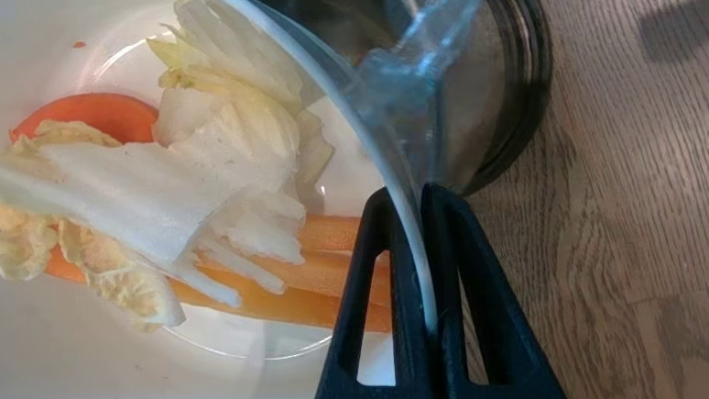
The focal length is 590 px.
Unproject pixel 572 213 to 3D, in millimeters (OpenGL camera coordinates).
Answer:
(182, -12, -486)

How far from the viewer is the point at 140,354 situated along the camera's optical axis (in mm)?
149

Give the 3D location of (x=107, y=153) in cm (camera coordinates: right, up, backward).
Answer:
(-5.1, 0.9, -12.4)

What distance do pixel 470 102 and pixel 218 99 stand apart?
38.9 cm

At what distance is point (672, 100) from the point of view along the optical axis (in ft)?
1.448

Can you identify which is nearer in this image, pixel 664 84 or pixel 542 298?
pixel 664 84

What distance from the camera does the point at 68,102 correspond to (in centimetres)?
13.8

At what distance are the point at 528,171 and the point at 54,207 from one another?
425 millimetres

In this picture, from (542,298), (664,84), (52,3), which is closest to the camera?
(52,3)

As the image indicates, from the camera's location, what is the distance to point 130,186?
0.120m

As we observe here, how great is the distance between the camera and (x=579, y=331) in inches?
19.94

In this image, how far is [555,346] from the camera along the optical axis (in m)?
0.516

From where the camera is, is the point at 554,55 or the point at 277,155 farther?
the point at 554,55

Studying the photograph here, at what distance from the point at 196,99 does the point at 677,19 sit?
0.420 metres

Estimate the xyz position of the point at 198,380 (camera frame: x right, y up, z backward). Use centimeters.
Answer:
(-4.0, -4.7, -15.1)

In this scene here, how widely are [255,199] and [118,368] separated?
6.0 cm

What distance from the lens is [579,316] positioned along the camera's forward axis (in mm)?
503

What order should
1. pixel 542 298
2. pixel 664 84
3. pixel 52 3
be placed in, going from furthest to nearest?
1. pixel 542 298
2. pixel 664 84
3. pixel 52 3

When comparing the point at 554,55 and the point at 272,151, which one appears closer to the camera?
the point at 272,151

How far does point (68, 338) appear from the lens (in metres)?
0.143

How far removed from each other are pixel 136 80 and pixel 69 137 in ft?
0.069

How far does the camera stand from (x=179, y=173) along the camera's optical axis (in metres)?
0.123

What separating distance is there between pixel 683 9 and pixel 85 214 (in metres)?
0.449
